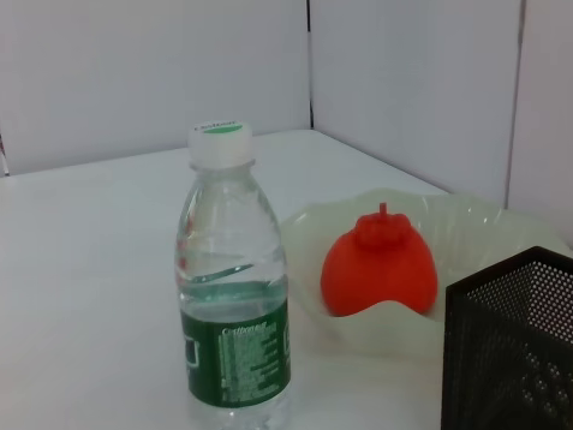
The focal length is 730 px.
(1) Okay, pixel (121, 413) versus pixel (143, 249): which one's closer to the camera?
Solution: Pixel (121, 413)
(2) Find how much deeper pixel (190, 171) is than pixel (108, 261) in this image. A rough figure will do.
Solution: 227 millimeters
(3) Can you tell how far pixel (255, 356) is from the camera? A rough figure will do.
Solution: 388 millimeters
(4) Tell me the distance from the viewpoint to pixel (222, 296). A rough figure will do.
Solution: 375 millimeters
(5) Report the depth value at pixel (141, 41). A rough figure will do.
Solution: 911 millimeters
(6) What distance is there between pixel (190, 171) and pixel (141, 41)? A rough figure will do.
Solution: 175 millimeters
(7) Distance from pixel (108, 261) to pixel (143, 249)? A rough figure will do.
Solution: 35 millimeters
